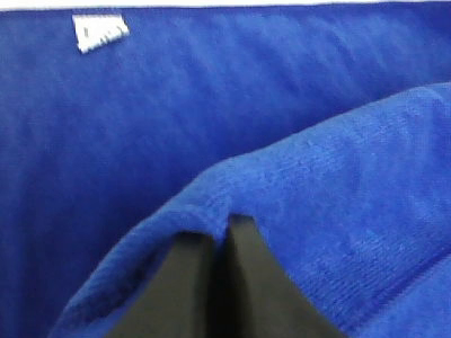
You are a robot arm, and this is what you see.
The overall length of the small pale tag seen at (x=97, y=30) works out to 2.6 cm.
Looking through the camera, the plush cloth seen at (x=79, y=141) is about 25.9 cm away.
